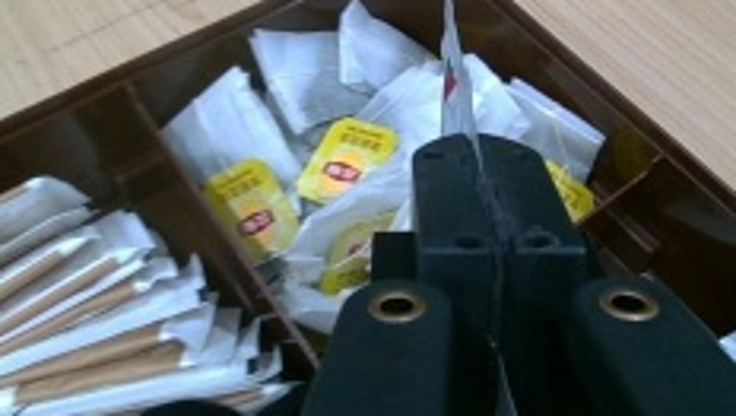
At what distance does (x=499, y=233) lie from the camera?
84 millimetres

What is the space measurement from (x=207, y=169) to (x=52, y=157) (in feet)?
0.16

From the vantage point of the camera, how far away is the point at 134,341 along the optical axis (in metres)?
0.20

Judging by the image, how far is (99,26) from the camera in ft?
1.04

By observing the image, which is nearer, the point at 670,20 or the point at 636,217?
the point at 636,217

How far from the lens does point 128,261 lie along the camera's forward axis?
0.22 m

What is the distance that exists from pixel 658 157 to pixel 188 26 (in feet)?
0.70

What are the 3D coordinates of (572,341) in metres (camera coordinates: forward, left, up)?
(0.071, -0.021, -0.014)

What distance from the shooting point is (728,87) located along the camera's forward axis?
0.30 meters

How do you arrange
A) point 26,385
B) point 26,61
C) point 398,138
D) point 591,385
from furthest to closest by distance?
point 26,61, point 398,138, point 26,385, point 591,385

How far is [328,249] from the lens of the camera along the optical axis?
210mm

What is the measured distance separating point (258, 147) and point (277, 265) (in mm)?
39

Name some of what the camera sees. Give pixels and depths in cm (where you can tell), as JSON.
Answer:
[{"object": "thin white packet", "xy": [452, 74]}, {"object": "tea sachets", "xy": [299, 169], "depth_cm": 23.3}]

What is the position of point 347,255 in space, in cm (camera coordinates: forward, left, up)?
(21.2, 0.6, -1.4)

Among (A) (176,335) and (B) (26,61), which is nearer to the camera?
(A) (176,335)

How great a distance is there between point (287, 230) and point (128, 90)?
68mm

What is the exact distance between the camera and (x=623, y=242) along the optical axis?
0.24 metres

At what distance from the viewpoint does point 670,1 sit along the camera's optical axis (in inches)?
13.00
